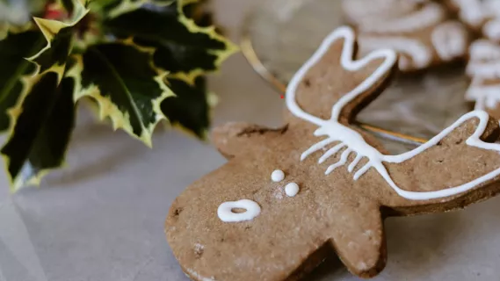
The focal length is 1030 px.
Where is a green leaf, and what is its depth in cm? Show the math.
Location: (170, 37)
Edges: (112, 12), (222, 60)
Apparent span = √((222 − 112)² + (60 − 12)²) = 120 px
Real span ≈ 3.1 cm
Distance = focal length × real span ÷ apparent span = 1030 × 3.1 ÷ 120 = 26.6 cm
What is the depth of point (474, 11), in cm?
31.4
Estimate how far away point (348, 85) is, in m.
0.25
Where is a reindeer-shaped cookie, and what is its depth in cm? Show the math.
Location: (323, 183)
Edges: (170, 246), (487, 114)
Apparent span = √((487 − 170)² + (246 − 114)²) = 343 px
Real span ≈ 7.6 cm
Distance = focal length × real span ÷ apparent span = 1030 × 7.6 ÷ 343 = 22.8 cm
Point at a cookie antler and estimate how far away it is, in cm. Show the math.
Location: (343, 76)
Edges: (290, 111), (387, 49)
Apparent span = √((387 − 290)² + (111 − 49)²) = 115 px
Real span ≈ 2.8 cm
Distance = focal length × real span ÷ apparent span = 1030 × 2.8 ÷ 115 = 25.1 cm
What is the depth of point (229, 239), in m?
0.22
